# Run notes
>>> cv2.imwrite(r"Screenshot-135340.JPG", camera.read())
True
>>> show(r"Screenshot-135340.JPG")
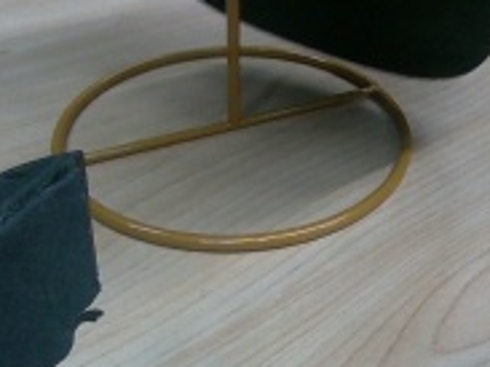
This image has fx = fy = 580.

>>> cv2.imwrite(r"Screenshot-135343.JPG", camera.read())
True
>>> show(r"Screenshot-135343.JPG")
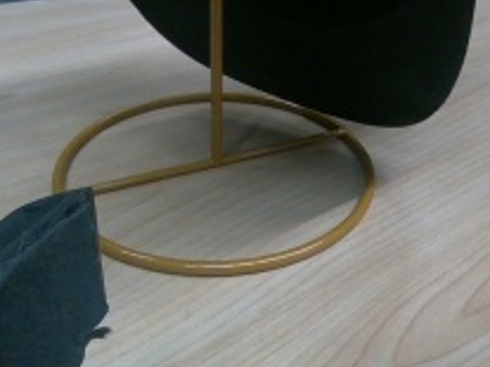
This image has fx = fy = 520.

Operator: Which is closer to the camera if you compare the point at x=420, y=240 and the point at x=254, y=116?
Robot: the point at x=420, y=240
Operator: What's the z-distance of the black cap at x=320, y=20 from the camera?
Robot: around 20.9 centimeters
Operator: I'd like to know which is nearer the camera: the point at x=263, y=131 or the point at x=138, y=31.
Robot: the point at x=263, y=131
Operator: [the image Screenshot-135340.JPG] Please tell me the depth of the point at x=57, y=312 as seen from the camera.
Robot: around 8.4 centimeters
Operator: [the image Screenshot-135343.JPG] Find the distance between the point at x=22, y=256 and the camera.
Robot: around 7.2 centimeters
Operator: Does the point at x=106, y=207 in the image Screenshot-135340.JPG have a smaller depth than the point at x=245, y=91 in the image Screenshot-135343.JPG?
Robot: yes
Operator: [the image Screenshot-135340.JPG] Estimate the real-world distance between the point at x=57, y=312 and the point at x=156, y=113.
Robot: around 20.7 centimeters
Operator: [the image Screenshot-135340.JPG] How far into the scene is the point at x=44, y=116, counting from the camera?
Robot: around 28.5 centimeters
